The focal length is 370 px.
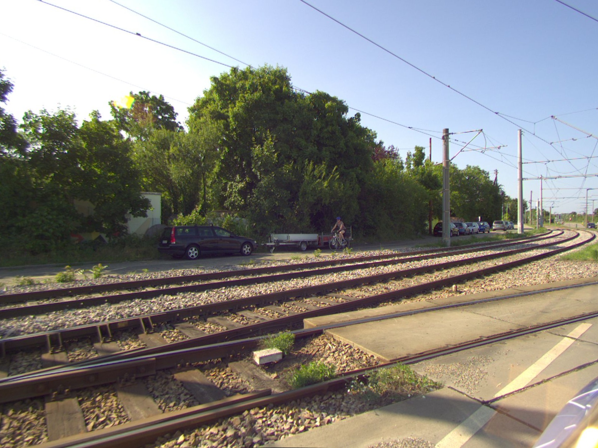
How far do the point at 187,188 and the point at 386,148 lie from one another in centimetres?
2382

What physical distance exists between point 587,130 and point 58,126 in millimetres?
25394

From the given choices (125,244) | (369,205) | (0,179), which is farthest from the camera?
(369,205)

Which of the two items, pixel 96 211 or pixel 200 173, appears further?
pixel 200 173

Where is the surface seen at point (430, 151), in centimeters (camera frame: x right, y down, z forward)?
(1414, -747, 4043)

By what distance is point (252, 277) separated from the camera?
36.0 feet

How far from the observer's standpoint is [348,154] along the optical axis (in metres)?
26.0

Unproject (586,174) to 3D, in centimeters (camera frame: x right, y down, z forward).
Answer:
(2795, -464, 3732)

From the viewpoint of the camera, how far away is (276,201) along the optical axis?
72.2 feet

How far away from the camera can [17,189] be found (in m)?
15.0

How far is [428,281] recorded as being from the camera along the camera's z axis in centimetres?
1010

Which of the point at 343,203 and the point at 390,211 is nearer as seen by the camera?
the point at 343,203

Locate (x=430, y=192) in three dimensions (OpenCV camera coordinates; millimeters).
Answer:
(13177, -3013, 37795)

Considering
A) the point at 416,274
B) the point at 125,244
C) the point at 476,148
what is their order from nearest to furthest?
1. the point at 416,274
2. the point at 125,244
3. the point at 476,148

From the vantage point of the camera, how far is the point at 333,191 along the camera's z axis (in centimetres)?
2417

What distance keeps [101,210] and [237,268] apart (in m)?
8.13

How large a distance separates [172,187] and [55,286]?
17.3 metres

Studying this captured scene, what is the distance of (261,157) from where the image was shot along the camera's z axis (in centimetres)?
2147

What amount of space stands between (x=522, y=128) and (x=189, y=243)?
39.2 m

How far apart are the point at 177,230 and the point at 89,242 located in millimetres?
4473

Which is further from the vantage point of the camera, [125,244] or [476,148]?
[476,148]

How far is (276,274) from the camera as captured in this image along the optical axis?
11541 millimetres

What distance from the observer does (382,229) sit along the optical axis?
30.2m
